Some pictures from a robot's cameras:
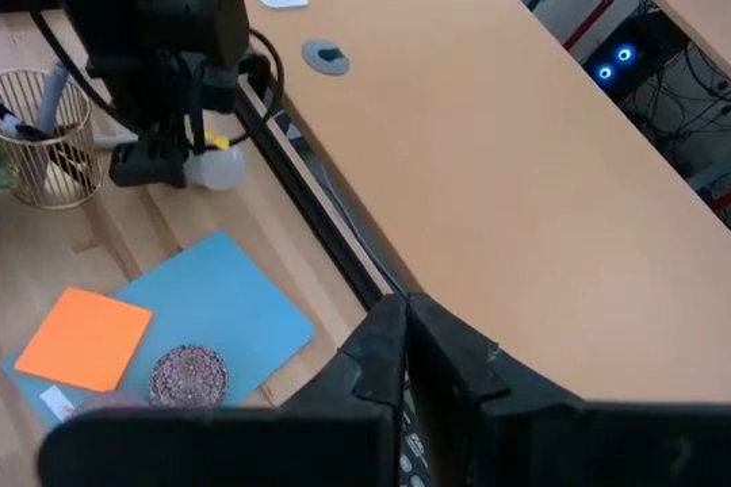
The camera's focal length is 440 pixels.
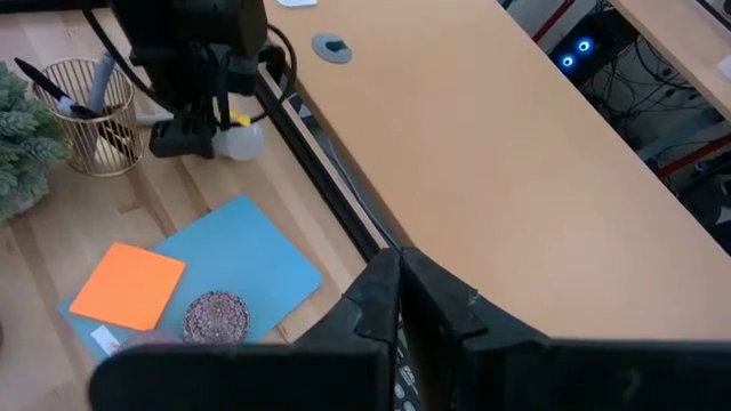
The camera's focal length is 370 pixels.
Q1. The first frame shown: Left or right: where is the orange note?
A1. Left

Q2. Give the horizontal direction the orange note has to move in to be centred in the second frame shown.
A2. Right

